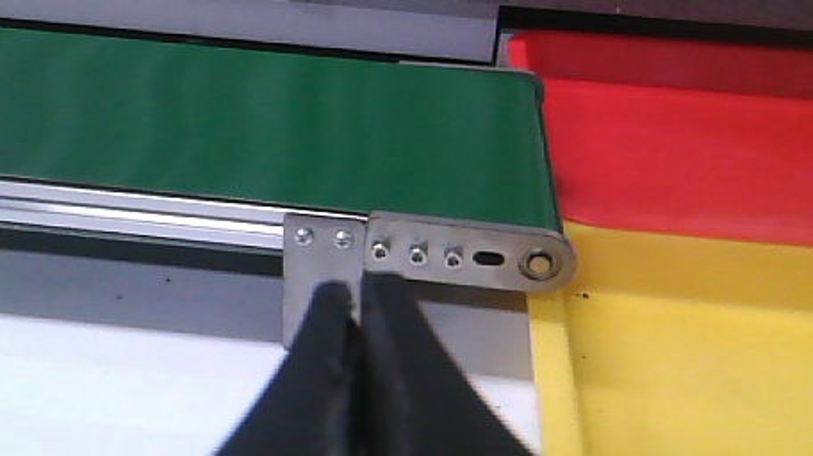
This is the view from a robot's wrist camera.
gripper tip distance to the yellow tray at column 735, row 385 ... 299 mm
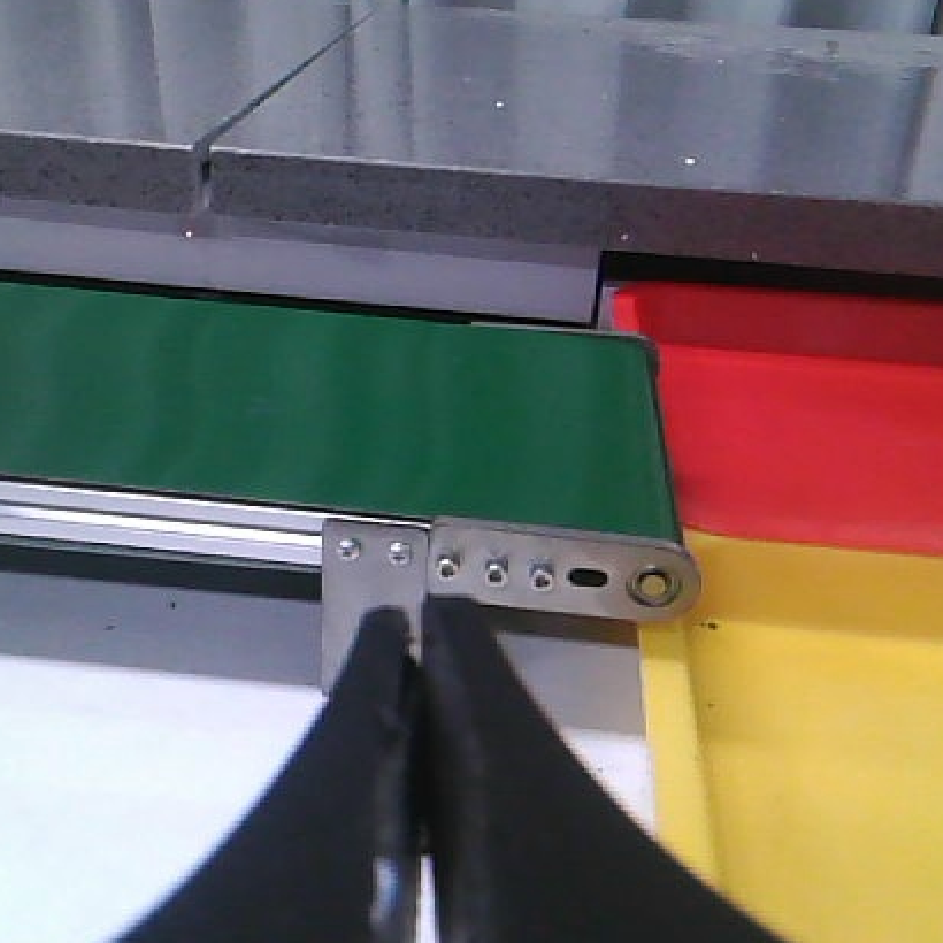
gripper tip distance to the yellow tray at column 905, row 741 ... 298 mm
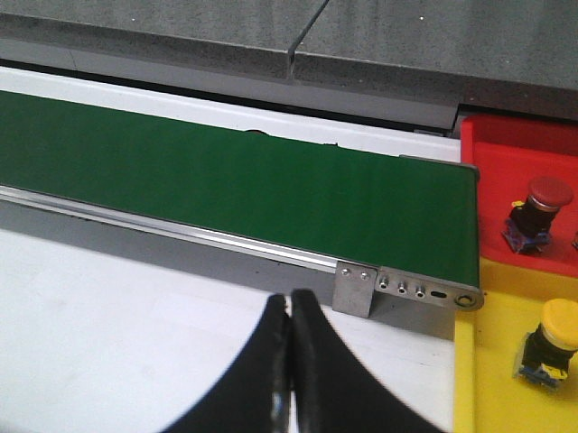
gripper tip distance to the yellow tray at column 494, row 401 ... 298 mm
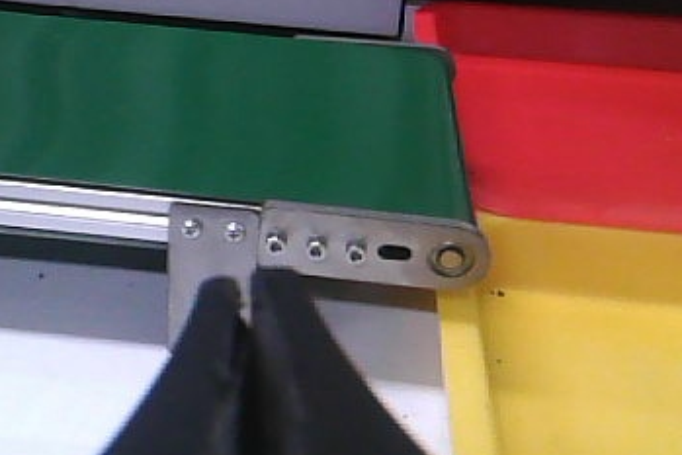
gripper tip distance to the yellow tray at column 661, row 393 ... 297 mm
